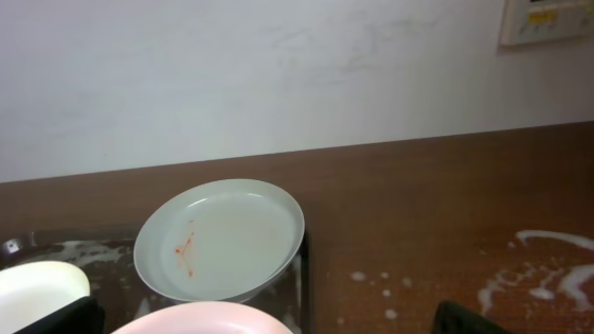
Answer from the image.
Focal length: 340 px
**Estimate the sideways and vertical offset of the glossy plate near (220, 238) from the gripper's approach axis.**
left: 5.4 centimeters, down: 14.5 centimeters

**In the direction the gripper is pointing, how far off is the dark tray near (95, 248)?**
29.0 centimeters

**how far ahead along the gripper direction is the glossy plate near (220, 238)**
26.7 centimeters

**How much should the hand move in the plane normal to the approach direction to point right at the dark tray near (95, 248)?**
left: 21.7 centimeters, down: 17.6 centimeters

